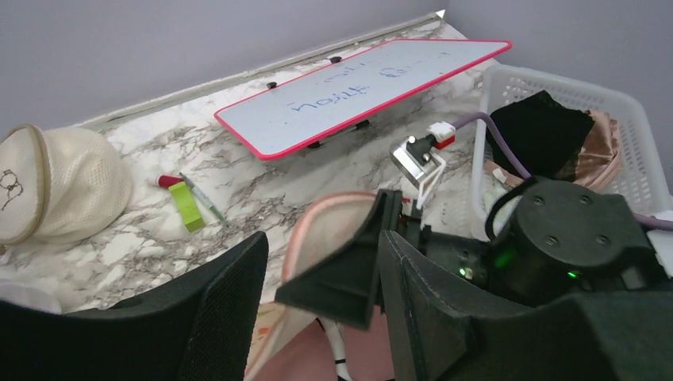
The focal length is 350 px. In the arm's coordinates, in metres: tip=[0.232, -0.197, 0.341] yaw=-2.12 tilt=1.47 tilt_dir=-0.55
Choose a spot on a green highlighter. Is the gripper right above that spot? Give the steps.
Green highlighter: at (178, 190)
Where the gripper would land: (317, 355)
Gap right in the picture: about -0.218 m
Gap up in the picture: about 0.234 m
Picture right, in the arm's axes = (cos(yaw), sin(yaw)) = (cos(-2.12), sin(-2.12)) = (-0.522, -0.853)
Picture up, in the arm's axes = (-sin(yaw), cos(yaw)) = (0.853, -0.522)
Move = gap right * picture right + gap up * picture up = -0.218 * (-0.522, -0.853) + 0.234 * (0.853, -0.522) = (0.313, 0.064) m
Goal = tip + move = (0.232, -0.197) + (0.313, 0.064) = (0.545, -0.133) m
Length of the move = sqrt(0.313^2 + 0.064^2) = 0.319 m
Lined up (within 0.02 m)? 0.319 >= 0.02, so no
